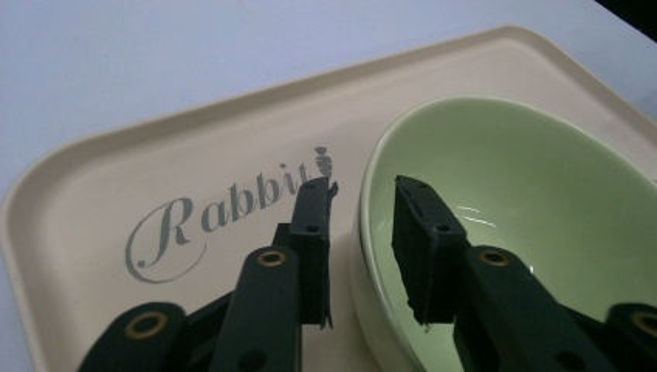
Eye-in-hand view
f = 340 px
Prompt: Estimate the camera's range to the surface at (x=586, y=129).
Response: Maybe 25.2 centimeters.

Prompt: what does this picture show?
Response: A black gripper with its jaws on either side of the rim of a light green bowl, which is on a beige tray.

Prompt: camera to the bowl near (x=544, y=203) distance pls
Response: I'd estimate 13.5 centimeters.

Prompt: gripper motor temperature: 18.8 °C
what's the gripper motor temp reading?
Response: 18.8 °C

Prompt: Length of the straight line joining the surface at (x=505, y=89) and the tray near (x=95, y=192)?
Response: ~26.9 centimeters

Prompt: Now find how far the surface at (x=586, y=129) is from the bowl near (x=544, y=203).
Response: Estimated: 16.7 centimeters.

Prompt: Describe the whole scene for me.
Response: A black two-jaw gripper is reaching over a light green bowl, with the bowl's rim between its jaws. The bowl sits on a beige tray with rounded corners and the word "Rabbit" printed in grey. The tray is on a plain, pale surface.

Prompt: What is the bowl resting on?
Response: The bowl is on the beige tray.

